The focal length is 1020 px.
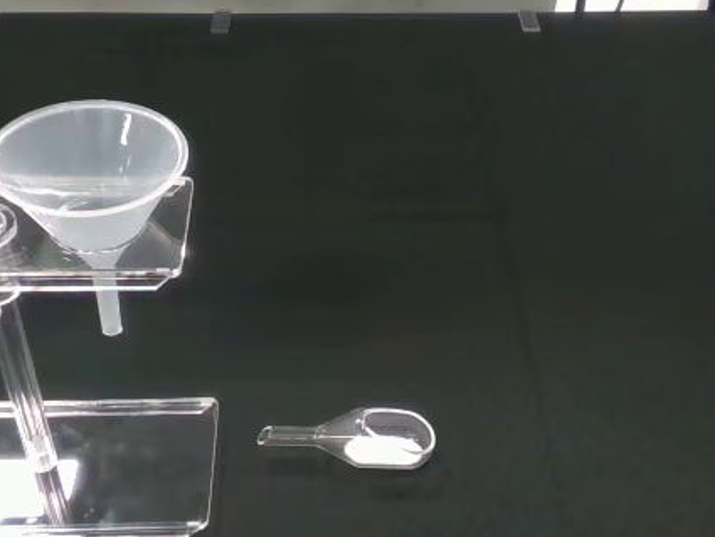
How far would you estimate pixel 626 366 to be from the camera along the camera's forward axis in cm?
68.2

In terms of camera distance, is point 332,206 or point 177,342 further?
point 332,206

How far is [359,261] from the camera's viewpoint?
0.753 meters

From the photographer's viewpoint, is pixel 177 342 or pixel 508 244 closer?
pixel 177 342

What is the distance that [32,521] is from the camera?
57.7cm

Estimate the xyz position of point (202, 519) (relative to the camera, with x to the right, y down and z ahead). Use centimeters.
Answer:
(-8.7, 14.1, 58.2)

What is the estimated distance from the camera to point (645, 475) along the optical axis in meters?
0.617

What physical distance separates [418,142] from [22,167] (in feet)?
1.466

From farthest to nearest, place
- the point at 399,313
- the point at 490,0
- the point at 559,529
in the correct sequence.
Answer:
the point at 490,0, the point at 399,313, the point at 559,529

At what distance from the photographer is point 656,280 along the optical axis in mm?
747

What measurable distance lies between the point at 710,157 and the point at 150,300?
0.479 metres

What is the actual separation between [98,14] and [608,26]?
0.508 metres

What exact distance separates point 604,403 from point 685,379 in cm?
6.1

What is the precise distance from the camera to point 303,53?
3.203ft

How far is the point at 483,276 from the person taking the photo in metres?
0.744

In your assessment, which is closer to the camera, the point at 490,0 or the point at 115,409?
the point at 115,409

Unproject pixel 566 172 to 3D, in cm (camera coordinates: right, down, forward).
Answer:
(17.1, -7.9, 84.3)

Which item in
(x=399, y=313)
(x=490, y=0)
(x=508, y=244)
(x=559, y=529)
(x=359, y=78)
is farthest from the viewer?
(x=490, y=0)

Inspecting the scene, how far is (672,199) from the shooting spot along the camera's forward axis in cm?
82.0

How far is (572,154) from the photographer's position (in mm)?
864

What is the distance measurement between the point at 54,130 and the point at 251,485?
0.238m

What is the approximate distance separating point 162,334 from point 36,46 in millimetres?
415

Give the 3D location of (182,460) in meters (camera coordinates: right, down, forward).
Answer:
(-0.104, 0.114, 0.611)
